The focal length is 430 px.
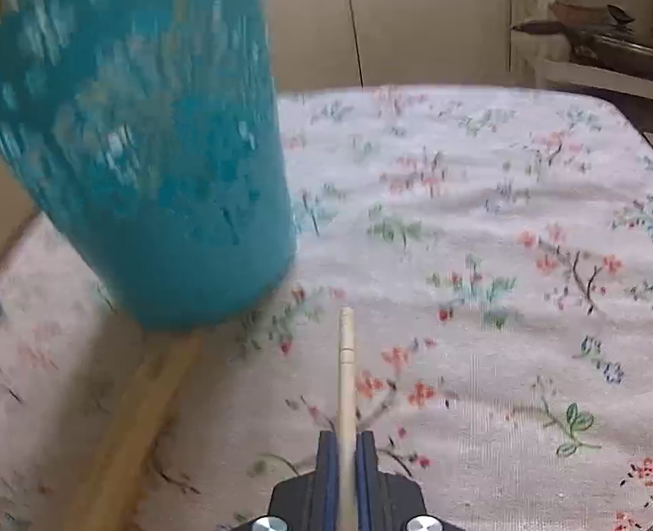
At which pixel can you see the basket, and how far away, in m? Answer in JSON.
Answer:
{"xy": [138, 134], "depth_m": 0.121}

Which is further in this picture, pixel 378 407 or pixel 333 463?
pixel 378 407

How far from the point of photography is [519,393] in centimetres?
13.6

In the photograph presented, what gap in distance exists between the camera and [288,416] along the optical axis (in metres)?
0.148

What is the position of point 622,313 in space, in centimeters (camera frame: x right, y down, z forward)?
(12.7, 1.5, 15.1)

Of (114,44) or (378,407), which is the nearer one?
(114,44)

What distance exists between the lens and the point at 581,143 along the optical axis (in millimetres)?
254

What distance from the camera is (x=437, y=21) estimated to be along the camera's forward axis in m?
0.857

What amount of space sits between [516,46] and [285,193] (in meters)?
0.901

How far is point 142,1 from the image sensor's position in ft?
0.315

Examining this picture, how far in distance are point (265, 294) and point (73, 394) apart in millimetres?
107

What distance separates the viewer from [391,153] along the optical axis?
0.270 m

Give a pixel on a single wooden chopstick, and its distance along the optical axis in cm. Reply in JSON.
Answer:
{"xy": [344, 391], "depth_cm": 13.3}

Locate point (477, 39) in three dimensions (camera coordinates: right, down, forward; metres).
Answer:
(0.340, -0.549, 0.864)

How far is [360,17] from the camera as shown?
0.889 meters

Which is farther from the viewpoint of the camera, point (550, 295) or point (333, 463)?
point (550, 295)

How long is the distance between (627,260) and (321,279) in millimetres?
151

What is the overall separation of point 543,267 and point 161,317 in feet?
0.575

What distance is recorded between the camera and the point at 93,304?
21.7cm
